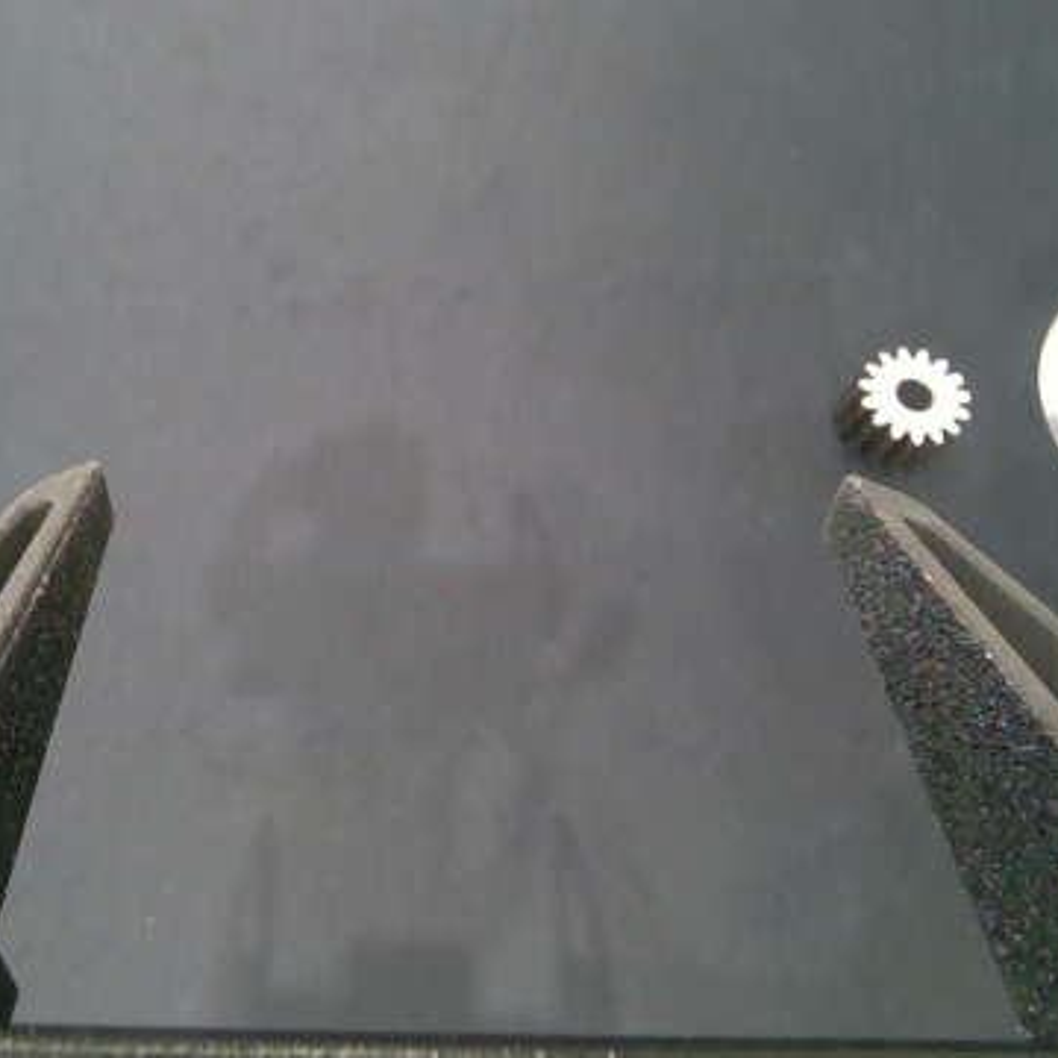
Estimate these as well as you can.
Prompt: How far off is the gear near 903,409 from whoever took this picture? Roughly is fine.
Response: 37 centimeters

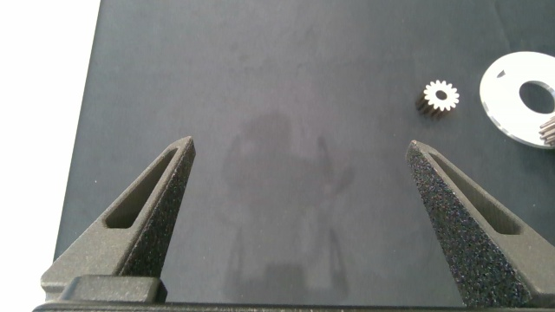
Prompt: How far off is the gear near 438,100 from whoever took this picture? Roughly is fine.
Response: 34 centimeters

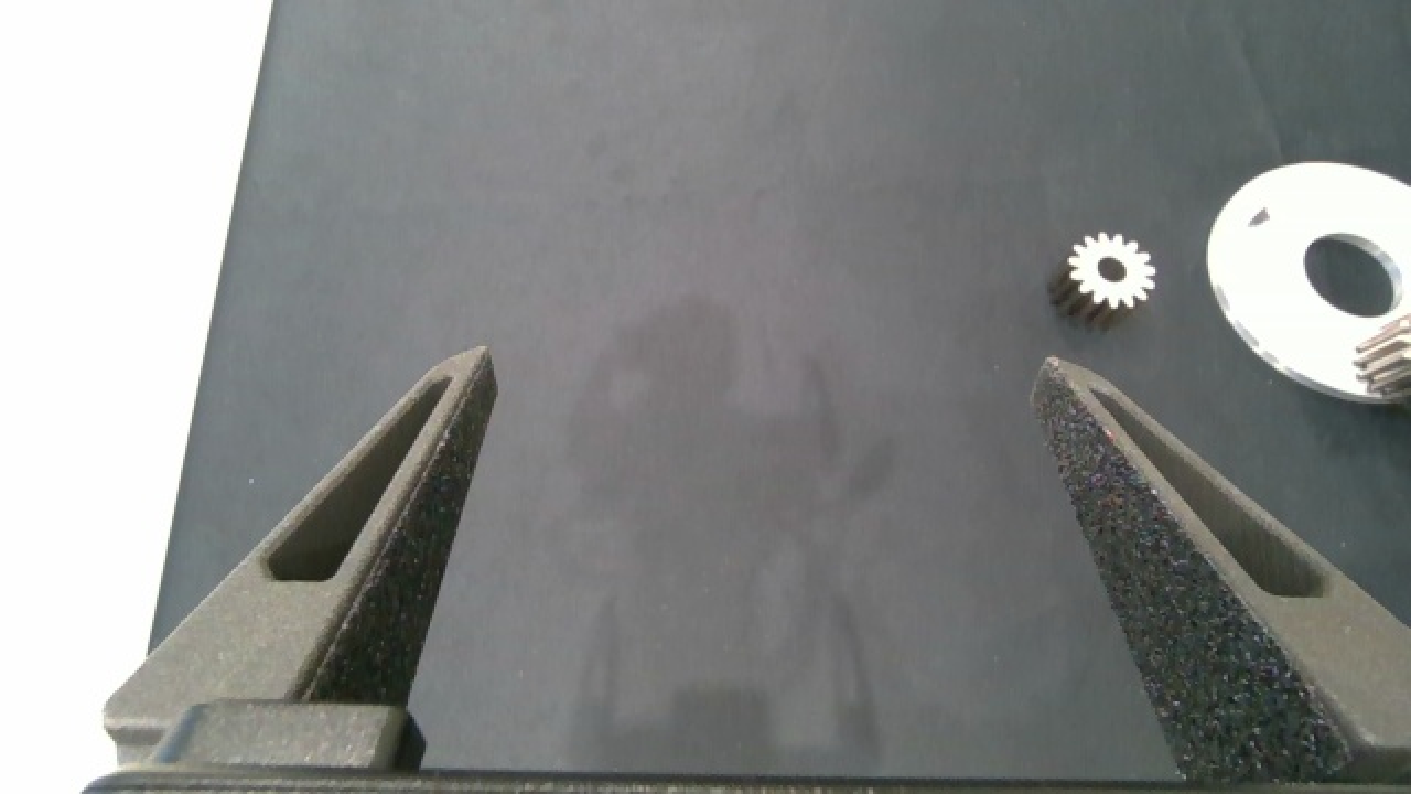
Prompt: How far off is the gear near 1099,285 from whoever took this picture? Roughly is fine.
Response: 35 centimeters

